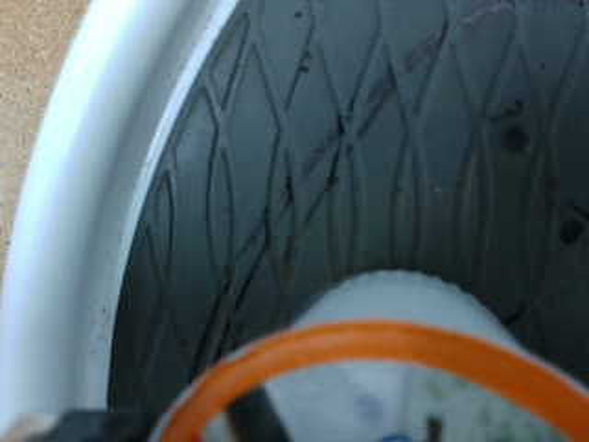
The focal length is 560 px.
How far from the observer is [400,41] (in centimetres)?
8.5

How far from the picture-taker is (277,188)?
0.091 m

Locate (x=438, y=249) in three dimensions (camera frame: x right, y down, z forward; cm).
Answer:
(2.2, 0.5, 9.0)

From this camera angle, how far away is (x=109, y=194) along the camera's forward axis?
88mm

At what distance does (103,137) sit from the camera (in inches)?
3.29

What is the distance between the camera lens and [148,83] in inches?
3.29

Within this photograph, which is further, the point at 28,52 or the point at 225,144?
the point at 28,52

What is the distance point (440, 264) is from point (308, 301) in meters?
0.022

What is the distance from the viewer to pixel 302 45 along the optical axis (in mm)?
86

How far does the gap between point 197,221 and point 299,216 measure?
0.017m

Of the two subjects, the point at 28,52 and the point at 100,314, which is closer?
the point at 100,314

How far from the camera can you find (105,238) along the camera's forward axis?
0.090m

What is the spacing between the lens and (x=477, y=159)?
0.287 ft

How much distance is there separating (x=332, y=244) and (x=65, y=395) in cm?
5.1

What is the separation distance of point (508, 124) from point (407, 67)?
0.018m

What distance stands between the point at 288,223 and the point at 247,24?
31mm

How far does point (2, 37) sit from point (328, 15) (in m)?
0.242

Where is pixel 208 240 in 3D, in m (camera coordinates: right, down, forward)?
(-0.016, 0.003, 0.093)

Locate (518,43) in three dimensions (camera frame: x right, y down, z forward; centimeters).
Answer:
(3.2, -2.6, 8.4)

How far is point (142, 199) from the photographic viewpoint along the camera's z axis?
0.302 ft
